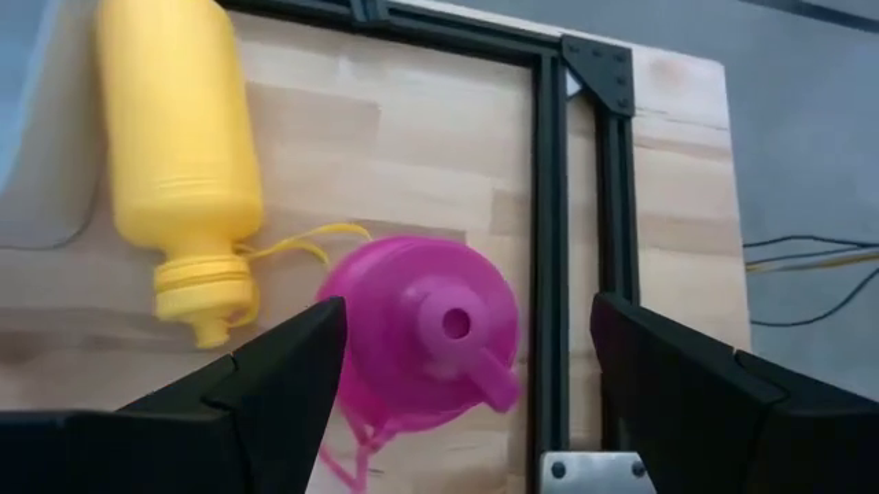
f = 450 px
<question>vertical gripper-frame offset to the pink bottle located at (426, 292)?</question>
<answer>Should be 0.2 inches up.</answer>
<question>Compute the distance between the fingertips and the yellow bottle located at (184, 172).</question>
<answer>Estimated at 7.1 inches.</answer>
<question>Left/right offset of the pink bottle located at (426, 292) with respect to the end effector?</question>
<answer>Around 0.5 inches left.</answer>
